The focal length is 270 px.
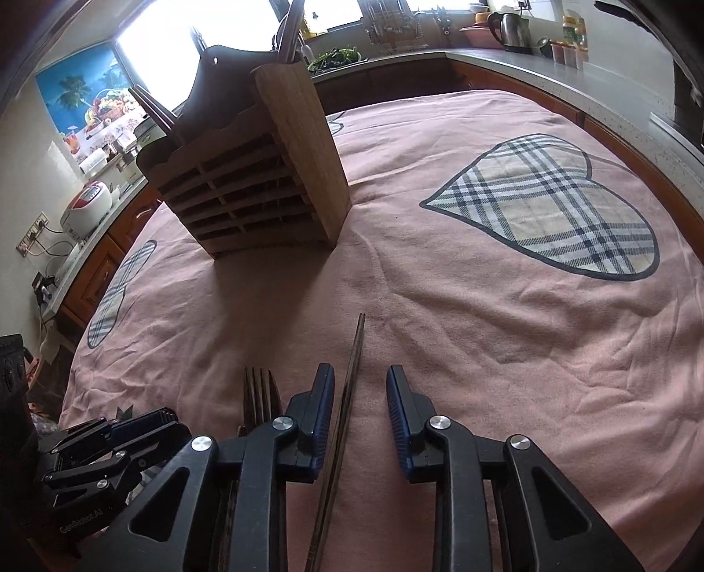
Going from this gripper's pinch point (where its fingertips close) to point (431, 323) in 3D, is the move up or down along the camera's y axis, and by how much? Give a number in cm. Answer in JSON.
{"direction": "up", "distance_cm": 2.6}

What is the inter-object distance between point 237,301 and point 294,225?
0.232 ft

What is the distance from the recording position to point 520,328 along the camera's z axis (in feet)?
0.384

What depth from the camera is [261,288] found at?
19.1cm

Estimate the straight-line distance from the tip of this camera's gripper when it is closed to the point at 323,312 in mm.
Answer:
49

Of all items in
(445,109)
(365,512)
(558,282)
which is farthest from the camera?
(445,109)

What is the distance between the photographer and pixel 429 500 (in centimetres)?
8.5

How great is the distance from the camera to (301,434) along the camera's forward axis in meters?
0.077

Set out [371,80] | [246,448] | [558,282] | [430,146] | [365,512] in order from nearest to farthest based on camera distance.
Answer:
[246,448], [365,512], [558,282], [430,146], [371,80]

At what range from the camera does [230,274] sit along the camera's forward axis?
0.215m

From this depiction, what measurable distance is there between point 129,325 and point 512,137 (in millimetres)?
484

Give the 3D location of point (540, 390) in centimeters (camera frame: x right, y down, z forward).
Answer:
(8.2, 3.9, 9.6)

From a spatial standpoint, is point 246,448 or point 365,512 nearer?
point 246,448

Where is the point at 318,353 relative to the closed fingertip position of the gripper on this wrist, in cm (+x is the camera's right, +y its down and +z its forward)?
(-2.3, -0.8, 1.6)

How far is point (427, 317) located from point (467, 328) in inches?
0.87

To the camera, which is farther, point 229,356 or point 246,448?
point 229,356

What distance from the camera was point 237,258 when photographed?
8.89 inches

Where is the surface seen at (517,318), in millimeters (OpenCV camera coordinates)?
(81, 8, 120)

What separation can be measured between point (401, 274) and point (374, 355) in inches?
2.11

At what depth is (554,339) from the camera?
10.8 cm

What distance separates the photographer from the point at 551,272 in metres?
0.127

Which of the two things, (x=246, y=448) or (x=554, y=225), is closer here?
(x=246, y=448)

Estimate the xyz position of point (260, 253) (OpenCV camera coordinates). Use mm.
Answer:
(-83, -41, 218)

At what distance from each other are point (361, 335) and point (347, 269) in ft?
0.173

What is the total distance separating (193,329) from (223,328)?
1.49 inches

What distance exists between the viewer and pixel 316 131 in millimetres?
158

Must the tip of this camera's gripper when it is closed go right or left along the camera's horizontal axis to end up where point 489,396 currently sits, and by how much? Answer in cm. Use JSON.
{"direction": "right", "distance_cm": 5.6}
